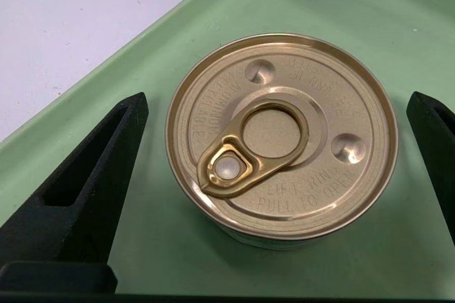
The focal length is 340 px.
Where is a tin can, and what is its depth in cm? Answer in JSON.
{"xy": [282, 126], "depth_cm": 9.9}
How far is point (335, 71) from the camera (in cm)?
10.6
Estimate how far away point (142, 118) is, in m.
0.12
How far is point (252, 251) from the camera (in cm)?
11.6
